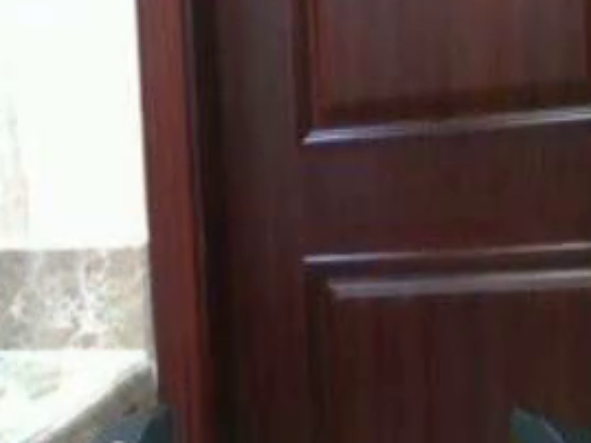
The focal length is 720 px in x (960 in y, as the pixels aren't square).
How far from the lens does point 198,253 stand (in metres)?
0.955

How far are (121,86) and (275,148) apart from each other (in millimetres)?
223

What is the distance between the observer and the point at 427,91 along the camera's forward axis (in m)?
0.977

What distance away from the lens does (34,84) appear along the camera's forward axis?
100.4 centimetres

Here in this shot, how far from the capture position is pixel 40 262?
99.7cm

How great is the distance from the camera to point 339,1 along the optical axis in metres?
0.997

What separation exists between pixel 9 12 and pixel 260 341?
0.502m

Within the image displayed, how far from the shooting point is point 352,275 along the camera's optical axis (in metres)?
1.012

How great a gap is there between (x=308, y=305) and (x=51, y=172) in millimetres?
388

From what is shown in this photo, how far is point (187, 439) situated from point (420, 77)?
483mm

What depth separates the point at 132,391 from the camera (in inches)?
35.50

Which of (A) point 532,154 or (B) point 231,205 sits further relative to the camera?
(B) point 231,205

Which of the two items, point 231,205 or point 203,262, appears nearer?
point 203,262

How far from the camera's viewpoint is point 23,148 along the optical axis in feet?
3.317

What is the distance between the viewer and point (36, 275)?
0.999 metres

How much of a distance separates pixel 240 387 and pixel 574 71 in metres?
0.571

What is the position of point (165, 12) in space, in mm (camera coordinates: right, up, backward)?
(-170, 208, -936)

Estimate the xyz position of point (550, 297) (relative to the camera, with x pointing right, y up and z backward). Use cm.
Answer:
(34.2, -7.6, -95.3)

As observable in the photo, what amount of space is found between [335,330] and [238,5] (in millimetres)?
377

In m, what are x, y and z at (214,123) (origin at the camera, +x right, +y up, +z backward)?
(-0.114, 0.104, -1.006)
